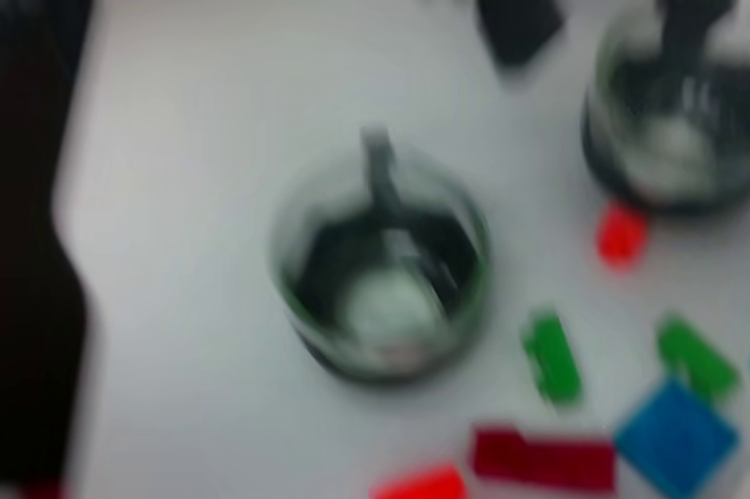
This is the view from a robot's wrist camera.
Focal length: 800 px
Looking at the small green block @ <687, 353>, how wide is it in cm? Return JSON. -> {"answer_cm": 1.5}
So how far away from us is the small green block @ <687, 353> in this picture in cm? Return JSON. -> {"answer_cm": 29.0}
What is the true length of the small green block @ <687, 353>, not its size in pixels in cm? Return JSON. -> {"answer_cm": 3.2}
